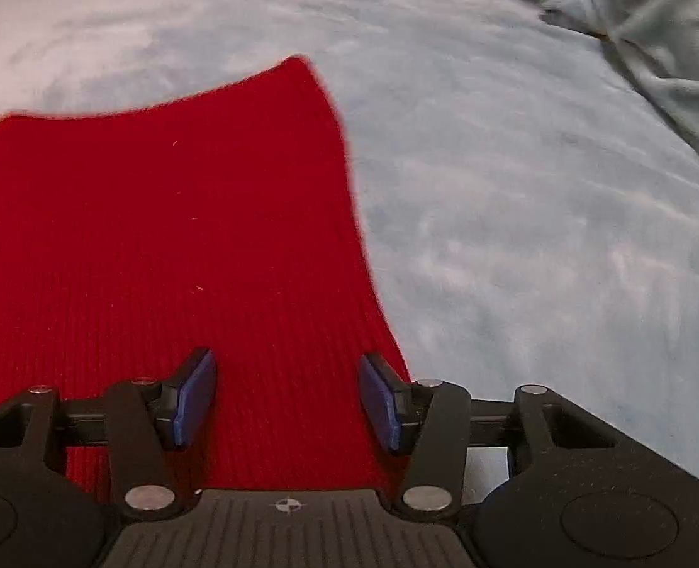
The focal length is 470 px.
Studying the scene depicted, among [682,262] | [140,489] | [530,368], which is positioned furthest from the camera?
[682,262]

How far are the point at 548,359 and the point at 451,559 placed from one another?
6.42 inches

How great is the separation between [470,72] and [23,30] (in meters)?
0.557

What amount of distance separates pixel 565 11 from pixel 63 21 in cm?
57.7

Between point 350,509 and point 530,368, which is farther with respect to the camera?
point 530,368

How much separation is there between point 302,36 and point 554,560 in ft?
1.323

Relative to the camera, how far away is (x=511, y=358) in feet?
0.640

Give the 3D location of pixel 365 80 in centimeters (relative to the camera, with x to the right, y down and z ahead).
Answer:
(1.4, -14.5, 31.8)

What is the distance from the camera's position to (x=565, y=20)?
376mm

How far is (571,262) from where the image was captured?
0.737ft

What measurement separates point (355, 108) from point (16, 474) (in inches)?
11.40

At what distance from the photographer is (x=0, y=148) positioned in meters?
0.229

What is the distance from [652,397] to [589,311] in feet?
0.174

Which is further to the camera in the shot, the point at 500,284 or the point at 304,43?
the point at 304,43

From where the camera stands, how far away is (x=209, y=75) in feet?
1.078

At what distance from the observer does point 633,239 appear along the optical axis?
0.232 m

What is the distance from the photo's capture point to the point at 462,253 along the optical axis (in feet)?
0.747

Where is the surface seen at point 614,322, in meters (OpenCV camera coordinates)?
(0.130, 0.021, 0.204)

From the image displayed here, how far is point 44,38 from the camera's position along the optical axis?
1.349 ft

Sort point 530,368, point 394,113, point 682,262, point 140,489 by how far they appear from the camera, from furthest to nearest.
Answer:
point 394,113 > point 682,262 > point 530,368 > point 140,489

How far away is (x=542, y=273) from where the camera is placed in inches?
8.69

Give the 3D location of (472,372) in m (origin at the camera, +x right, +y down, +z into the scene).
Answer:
(0.052, 0.037, 0.192)

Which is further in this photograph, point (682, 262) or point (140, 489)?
point (682, 262)
